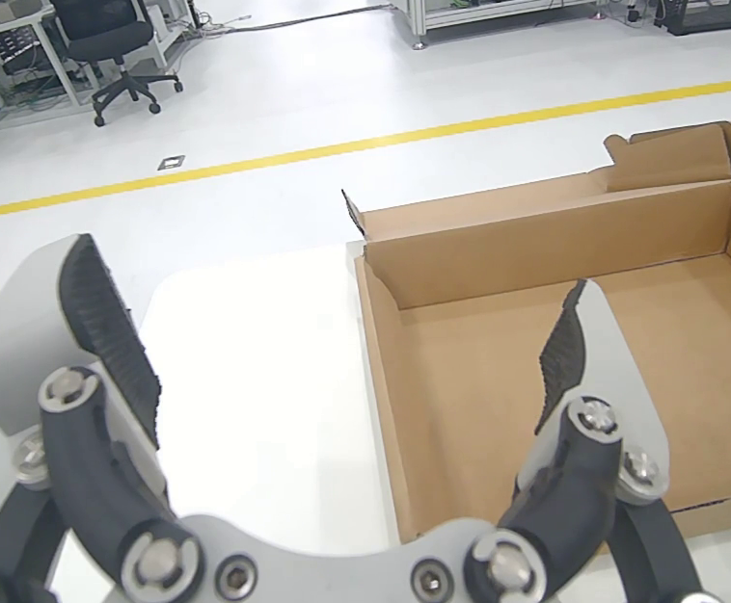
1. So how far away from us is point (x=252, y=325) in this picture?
0.42m
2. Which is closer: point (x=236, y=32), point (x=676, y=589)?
Point (x=676, y=589)
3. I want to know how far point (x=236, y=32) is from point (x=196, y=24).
0.43m
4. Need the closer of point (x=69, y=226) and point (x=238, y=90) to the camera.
Point (x=69, y=226)
